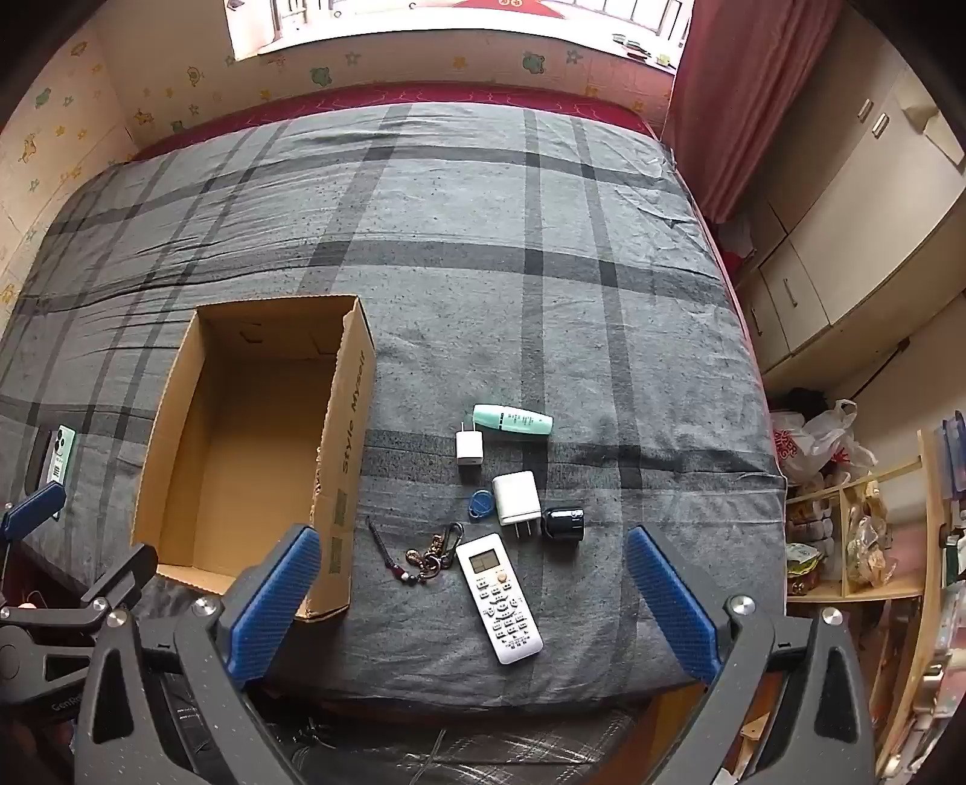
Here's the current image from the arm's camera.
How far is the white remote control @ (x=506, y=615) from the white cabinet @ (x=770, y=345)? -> A string stretched from the white remote control @ (x=506, y=615) to the white cabinet @ (x=770, y=345) would measure 1.254 meters.
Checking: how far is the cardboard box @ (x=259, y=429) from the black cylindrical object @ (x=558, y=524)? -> A string stretched from the cardboard box @ (x=259, y=429) to the black cylindrical object @ (x=558, y=524) would measure 0.365 meters.
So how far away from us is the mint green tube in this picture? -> The z-distance from the camera to the mint green tube is 0.410 meters.
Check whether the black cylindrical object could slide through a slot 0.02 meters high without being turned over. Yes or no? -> no
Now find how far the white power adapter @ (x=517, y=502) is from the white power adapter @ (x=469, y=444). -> As the crow flies, the white power adapter @ (x=469, y=444) to the white power adapter @ (x=517, y=502) is 0.079 meters.
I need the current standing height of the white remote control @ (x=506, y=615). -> In this pose, the height of the white remote control @ (x=506, y=615) is 0.017 meters.
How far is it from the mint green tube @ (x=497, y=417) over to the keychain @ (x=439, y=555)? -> Going straight from the mint green tube @ (x=497, y=417) to the keychain @ (x=439, y=555) covers 0.161 meters.
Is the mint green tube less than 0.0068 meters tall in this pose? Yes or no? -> no
